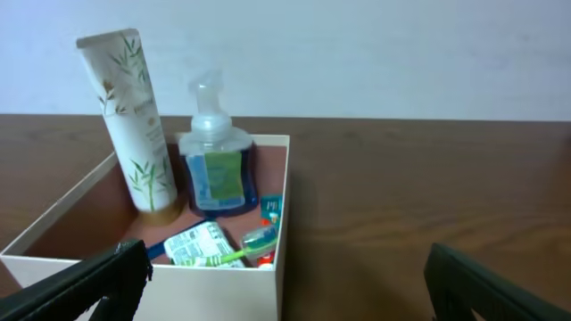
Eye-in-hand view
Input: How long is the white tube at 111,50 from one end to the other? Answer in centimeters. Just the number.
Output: 18.2
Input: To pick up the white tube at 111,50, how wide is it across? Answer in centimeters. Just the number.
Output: 4.7
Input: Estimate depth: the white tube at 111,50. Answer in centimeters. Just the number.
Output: 24.5
